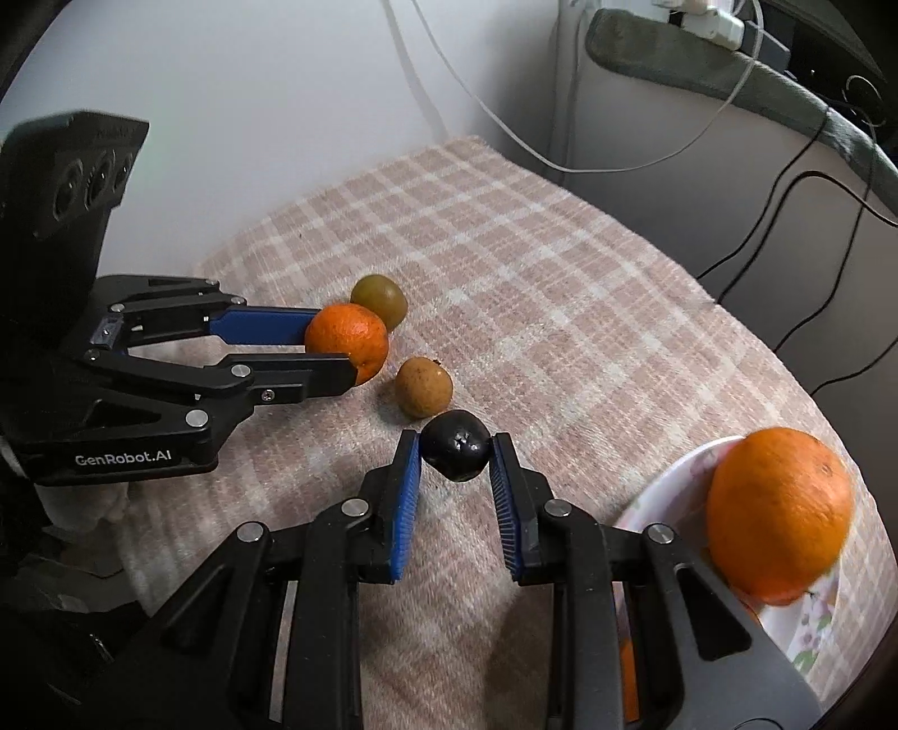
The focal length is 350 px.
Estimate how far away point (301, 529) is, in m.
0.07
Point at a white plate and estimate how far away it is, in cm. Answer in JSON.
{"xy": [673, 471], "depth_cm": 11.2}
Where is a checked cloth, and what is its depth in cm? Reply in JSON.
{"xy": [561, 292], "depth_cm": 21.0}
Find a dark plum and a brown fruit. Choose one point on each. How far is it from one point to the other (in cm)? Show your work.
Dark plum: at (456, 445), depth ≈ 11.0 cm
Brown fruit: at (424, 387), depth ≈ 15.5 cm
Offset in the image plane ≈ 2.0 cm
Depth offset = 15.5 − 11.0 = 4.5 cm
Distance = √(offset in the image plane² + depth offset²) = √(2.0² + 4.5²) = 4.9 cm
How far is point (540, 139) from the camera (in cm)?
42.0
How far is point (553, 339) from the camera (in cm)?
19.2
